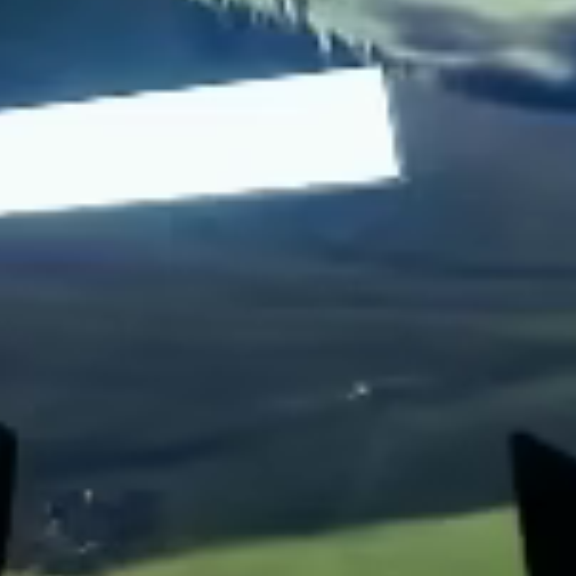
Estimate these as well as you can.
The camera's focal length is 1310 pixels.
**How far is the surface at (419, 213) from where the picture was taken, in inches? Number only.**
13.7

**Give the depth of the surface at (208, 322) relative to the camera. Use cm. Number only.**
37.2

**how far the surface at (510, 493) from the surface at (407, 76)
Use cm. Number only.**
12.0

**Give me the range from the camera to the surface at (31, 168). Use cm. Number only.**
36.9

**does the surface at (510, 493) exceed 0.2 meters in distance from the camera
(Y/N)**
Y.

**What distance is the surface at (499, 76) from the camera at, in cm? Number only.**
33.0

